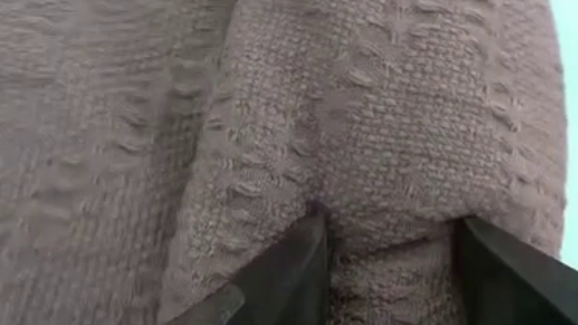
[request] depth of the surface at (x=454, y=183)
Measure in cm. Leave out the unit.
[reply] 9.9
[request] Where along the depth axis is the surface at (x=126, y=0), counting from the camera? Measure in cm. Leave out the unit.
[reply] 15.3
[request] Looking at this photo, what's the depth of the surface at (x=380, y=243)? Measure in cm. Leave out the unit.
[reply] 10.2
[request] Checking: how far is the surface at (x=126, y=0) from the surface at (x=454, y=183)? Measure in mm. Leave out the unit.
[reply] 110
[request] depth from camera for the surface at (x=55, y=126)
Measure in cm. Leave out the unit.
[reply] 13.9
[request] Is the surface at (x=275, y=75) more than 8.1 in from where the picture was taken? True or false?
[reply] false
